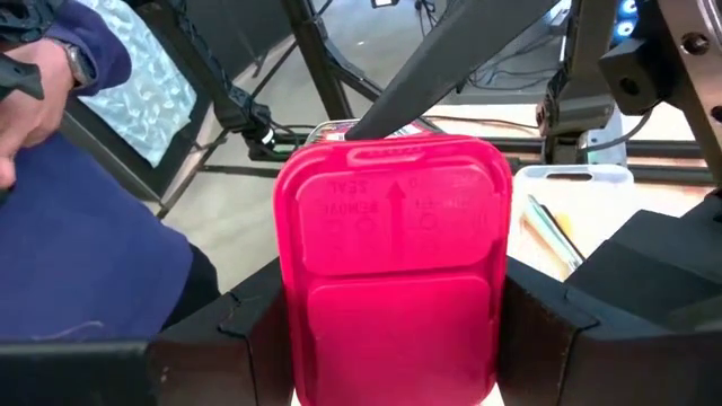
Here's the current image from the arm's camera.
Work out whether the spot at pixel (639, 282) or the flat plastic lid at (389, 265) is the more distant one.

the spot at pixel (639, 282)

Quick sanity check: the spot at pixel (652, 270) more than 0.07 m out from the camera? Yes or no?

yes

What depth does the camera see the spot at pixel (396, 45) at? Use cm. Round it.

256 cm

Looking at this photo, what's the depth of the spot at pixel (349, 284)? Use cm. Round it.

7 cm

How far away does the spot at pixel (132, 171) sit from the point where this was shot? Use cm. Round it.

208 cm

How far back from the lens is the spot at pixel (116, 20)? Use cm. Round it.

217 cm

